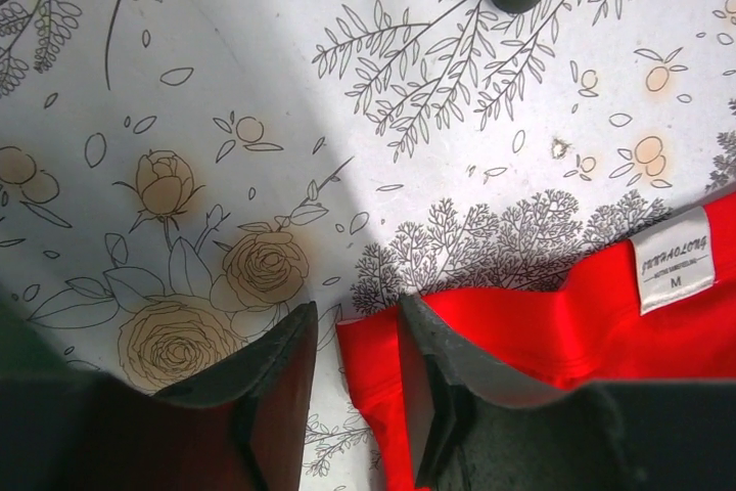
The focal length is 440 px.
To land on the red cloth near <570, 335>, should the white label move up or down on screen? down
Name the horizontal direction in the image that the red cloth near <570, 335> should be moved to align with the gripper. left
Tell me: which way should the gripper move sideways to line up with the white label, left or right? right
